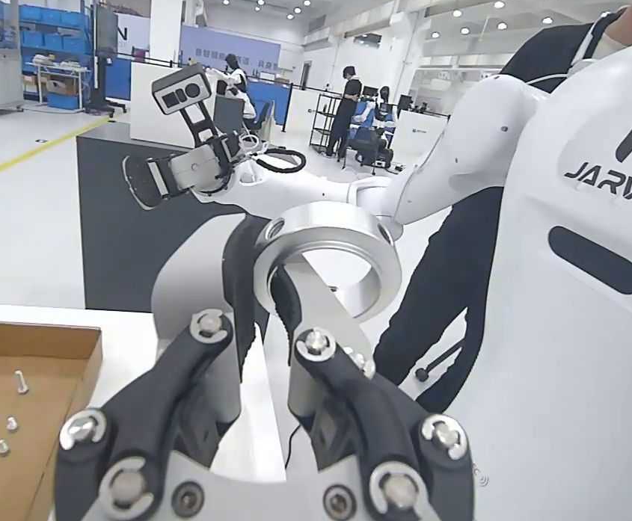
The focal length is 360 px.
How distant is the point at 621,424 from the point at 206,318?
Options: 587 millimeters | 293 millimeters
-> 293 millimeters
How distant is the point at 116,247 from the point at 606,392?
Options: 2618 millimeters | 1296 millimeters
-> 1296 millimeters
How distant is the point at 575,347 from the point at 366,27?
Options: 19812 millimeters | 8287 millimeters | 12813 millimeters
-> 8287 millimeters
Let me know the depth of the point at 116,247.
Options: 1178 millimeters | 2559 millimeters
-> 1178 millimeters
